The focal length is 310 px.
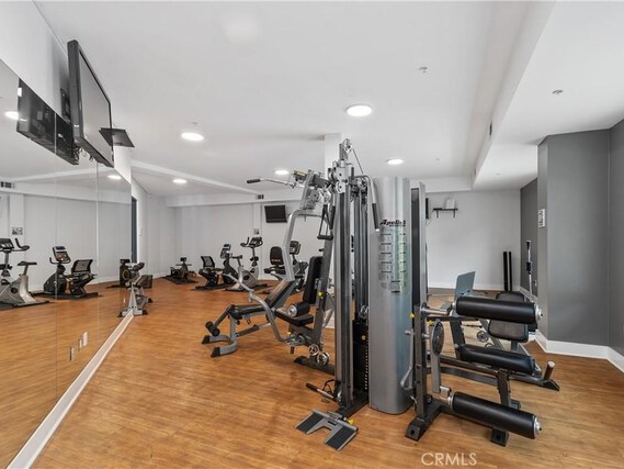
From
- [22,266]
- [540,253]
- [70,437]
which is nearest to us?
[22,266]

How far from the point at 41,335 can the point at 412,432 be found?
254 centimetres

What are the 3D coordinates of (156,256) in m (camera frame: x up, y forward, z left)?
(-0.72, 10.44, 5.03)

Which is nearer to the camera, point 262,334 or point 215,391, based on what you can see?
point 215,391

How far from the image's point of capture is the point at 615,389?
8.57ft

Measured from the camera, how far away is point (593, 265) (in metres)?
3.30

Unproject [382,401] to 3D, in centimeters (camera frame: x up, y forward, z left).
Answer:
(-128, 239, -54)

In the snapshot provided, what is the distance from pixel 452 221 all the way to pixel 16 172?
8.30m

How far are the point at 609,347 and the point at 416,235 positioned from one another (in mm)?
2651

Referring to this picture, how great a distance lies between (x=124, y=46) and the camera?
2.43 m

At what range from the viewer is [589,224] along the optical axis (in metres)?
3.33

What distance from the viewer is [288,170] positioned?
672cm

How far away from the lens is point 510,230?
24.9ft

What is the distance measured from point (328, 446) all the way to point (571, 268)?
328cm

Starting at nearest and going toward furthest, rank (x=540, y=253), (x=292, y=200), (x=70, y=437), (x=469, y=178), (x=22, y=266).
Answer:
1. (x=22, y=266)
2. (x=70, y=437)
3. (x=540, y=253)
4. (x=469, y=178)
5. (x=292, y=200)

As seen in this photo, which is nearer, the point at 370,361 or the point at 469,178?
the point at 370,361

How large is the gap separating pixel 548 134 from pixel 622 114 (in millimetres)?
641

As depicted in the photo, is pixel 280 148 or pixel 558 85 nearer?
pixel 558 85

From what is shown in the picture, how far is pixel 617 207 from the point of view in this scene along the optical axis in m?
3.08

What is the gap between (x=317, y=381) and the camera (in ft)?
9.70

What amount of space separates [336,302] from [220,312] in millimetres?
3865

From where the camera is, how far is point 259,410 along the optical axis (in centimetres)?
247

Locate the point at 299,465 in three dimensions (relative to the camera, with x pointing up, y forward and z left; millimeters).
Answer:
(-1355, 1853, 67)
